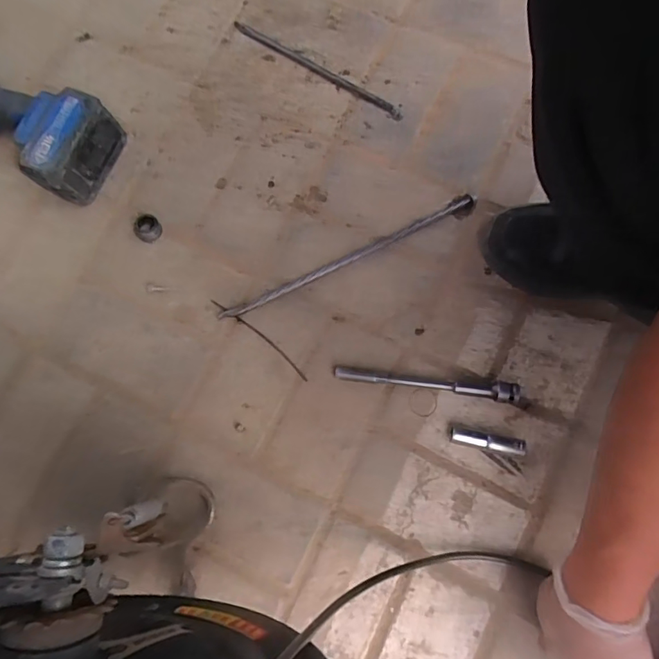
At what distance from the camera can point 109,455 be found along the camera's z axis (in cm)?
54.8

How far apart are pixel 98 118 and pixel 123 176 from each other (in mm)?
77

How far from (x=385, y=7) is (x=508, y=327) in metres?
0.45

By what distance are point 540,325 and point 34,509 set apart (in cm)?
60.4

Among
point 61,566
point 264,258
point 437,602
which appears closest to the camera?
point 61,566

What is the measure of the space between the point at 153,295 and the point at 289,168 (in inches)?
8.99

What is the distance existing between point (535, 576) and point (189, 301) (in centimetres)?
48.3

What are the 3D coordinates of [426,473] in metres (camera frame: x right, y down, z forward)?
(0.107, 0.158, 0.536)

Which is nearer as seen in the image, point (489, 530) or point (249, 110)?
point (489, 530)

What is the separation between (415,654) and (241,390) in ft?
1.08

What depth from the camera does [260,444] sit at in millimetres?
547

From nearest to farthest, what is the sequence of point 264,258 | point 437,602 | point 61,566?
point 61,566 → point 437,602 → point 264,258

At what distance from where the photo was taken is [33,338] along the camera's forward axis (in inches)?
22.43

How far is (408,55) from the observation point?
63.0 cm

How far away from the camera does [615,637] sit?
0.36 metres

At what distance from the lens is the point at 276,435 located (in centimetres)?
54.9

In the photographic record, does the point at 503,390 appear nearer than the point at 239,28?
Yes

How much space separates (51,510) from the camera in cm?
53.4

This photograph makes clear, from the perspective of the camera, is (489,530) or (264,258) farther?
(264,258)

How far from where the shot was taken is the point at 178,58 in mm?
640

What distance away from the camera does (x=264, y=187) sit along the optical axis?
0.61m

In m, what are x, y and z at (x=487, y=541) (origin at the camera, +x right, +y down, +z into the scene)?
(0.168, 0.226, 0.518)

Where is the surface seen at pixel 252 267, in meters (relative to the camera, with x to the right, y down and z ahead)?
(-0.093, -0.075, 0.589)
